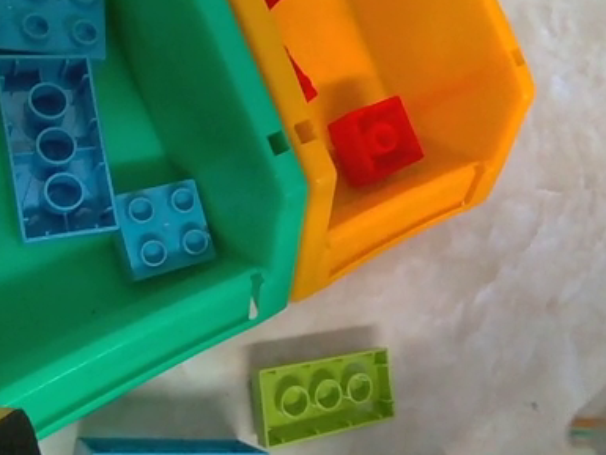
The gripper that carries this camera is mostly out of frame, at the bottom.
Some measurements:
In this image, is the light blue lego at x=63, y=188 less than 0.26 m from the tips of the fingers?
Yes.

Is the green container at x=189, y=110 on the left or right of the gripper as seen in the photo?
left

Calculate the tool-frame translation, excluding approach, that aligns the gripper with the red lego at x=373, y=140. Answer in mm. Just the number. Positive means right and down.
(+16, +21)

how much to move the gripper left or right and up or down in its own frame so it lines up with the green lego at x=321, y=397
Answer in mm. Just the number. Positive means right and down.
(-7, +116)

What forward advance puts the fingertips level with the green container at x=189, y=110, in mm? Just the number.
145

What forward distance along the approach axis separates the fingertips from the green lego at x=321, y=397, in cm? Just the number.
13.9

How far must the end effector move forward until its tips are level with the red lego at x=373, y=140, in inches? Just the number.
7.9

